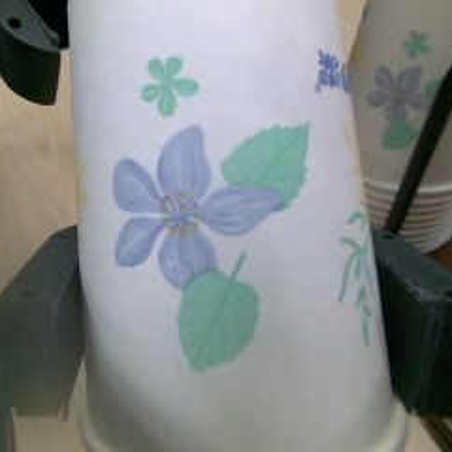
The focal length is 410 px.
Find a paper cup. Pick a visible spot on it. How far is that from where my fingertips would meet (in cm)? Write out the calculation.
Where the fingertips would meet: at (218, 249), depth ≈ 11.2 cm
Paper cup: at (238, 364), depth ≈ 5.2 cm
Ahead = object depth − fingertip depth = 5.2 − 11.2 = -6.0 cm
Right of the fingertips ≈ -0.2 cm
Down from the fingertips ≈ 1.1 cm
Distance = √(ahead² + right² + down²) = √((-6.0)² + (-0.2)² + 1.1²) = 6.1 cm
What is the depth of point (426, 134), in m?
0.133
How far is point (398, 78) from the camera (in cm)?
14.4
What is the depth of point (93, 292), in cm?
6.1
